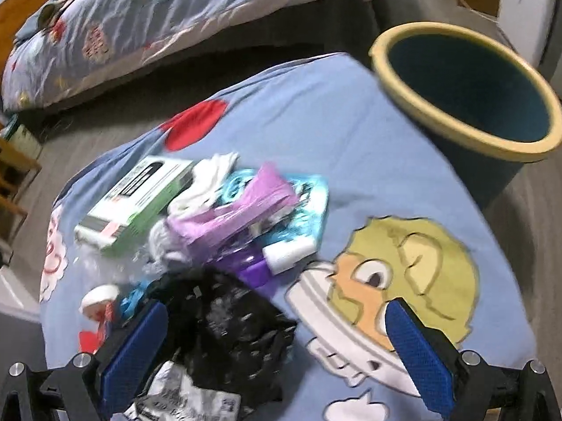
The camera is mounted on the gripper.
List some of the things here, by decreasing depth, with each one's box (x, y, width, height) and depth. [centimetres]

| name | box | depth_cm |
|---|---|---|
| white cloth | [168, 152, 70, 66] | 25.8 |
| white cloth | [148, 218, 40, 48] | 22.3 |
| green and white box | [75, 156, 119, 98] | 22.1 |
| blue plastic package | [217, 169, 111, 78] | 22.0 |
| pink plastic package | [168, 163, 131, 99] | 21.2 |
| purple plastic package | [214, 242, 59, 46] | 20.4 |
| black plastic bag | [146, 267, 151, 143] | 15.1 |

